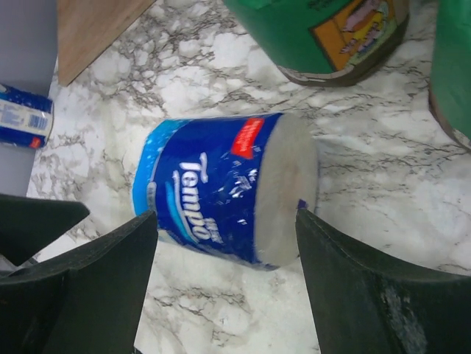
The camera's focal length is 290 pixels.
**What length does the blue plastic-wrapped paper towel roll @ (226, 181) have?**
13.7cm

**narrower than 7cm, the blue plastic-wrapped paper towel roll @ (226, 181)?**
nope

